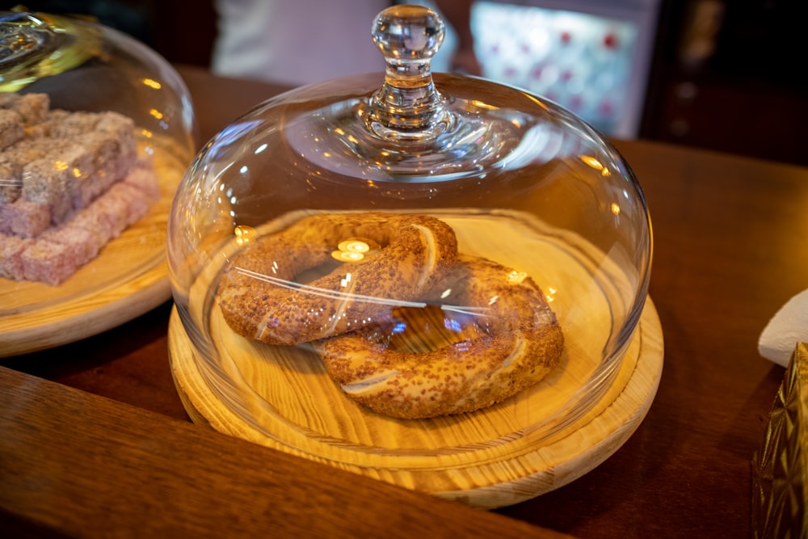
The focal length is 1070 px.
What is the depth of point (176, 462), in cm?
51.7
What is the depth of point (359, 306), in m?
0.60
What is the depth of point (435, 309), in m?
0.60
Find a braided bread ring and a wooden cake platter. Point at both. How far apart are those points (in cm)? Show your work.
Braided bread ring: pixel (462, 363), depth: about 59.0 cm
Wooden cake platter: pixel (439, 444), depth: about 58.2 cm
Gap in the image plane: about 4.6 cm
Depth gap = 59.0 - 58.2 = 0.8 cm
Straight-line distance = sqrt(gap in the image plane^2 + depth gap^2) = sqrt(4.6^2 + 0.8^2) = 4.7 cm
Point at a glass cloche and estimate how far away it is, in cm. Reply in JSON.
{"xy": [406, 268], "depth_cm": 60.2}
